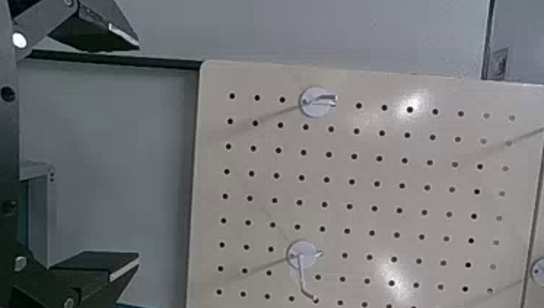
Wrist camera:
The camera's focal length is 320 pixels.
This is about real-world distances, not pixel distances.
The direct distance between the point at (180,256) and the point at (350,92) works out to 0.293 meters.
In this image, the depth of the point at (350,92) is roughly 0.351 meters.
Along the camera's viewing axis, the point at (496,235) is 0.348 meters out.
